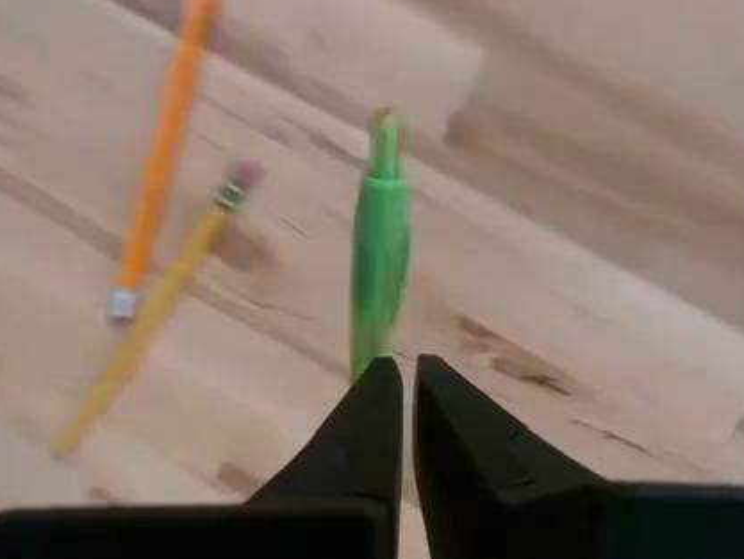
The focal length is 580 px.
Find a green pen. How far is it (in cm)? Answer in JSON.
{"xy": [380, 261], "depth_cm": 22.5}
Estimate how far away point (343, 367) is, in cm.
24.2
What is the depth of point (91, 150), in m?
0.247
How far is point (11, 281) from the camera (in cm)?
27.7
